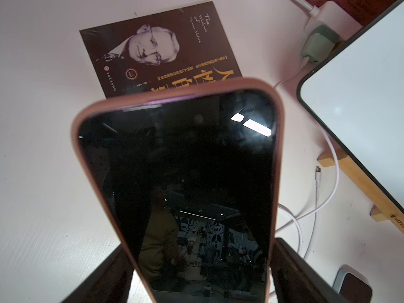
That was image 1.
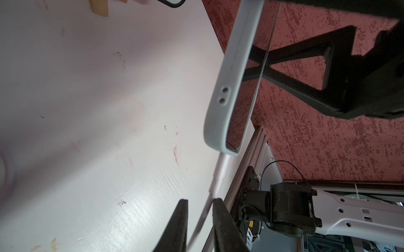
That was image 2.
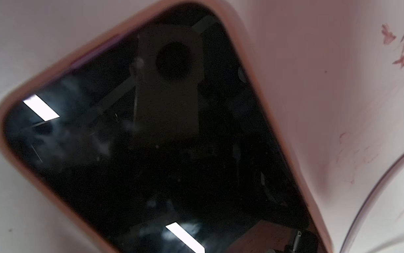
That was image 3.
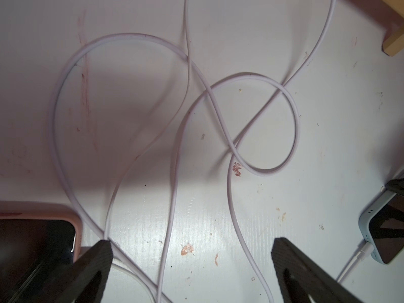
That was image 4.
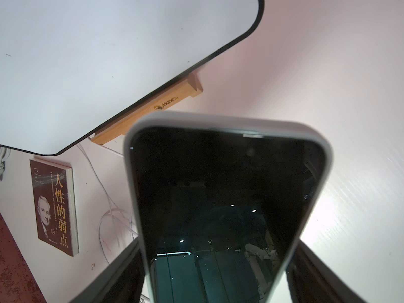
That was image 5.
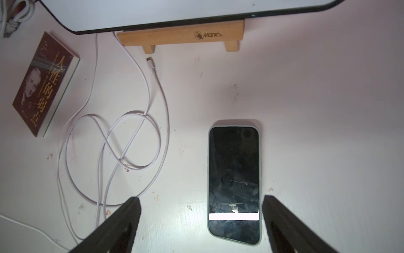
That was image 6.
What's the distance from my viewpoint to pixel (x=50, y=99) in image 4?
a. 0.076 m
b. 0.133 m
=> b
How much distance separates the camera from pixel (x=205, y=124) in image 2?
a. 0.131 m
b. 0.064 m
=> b
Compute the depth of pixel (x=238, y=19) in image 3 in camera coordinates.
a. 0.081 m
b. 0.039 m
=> a
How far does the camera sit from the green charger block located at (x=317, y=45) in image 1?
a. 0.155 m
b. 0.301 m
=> b
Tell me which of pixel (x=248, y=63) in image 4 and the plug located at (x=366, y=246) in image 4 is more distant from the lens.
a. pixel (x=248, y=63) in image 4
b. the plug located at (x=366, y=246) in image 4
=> b
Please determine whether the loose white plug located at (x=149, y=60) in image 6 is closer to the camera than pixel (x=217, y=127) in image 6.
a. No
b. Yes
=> a
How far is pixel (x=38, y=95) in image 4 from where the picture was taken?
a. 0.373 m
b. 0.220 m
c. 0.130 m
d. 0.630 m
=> c
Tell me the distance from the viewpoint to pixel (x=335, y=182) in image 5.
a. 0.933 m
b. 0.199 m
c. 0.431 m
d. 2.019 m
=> b
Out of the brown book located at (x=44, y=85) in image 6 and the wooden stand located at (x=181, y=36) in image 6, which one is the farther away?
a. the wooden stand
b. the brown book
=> b
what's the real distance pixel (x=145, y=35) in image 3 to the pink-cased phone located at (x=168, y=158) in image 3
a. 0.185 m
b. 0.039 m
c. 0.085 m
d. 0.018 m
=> b
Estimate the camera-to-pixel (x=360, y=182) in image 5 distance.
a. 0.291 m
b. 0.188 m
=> b
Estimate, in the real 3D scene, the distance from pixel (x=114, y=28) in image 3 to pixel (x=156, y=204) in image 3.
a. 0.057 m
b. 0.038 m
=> a
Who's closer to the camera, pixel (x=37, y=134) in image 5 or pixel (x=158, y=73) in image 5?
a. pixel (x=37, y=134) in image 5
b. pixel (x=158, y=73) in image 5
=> b
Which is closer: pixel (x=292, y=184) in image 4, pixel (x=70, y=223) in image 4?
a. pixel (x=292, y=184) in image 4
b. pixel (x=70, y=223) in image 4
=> b
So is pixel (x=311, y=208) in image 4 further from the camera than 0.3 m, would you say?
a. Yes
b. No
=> b
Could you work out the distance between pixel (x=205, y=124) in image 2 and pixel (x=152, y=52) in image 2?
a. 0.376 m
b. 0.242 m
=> b
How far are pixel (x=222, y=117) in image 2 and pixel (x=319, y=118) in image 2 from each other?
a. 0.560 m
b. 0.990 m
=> a
